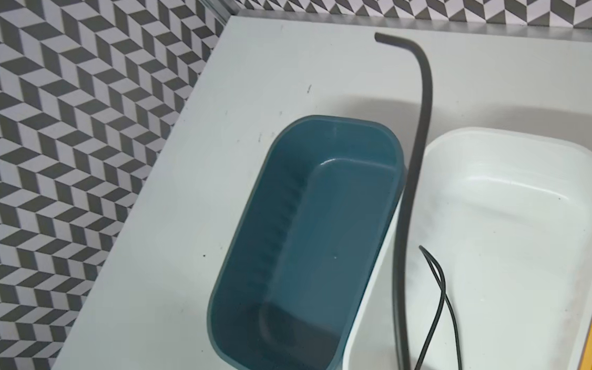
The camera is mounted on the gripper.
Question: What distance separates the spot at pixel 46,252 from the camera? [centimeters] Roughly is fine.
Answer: 64 cm.

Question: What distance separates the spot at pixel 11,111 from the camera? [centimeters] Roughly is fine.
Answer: 59 cm.

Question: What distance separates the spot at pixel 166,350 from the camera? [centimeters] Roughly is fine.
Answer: 48 cm.

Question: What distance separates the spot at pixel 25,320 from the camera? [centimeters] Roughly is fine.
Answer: 63 cm.

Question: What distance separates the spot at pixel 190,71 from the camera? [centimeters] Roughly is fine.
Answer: 72 cm.

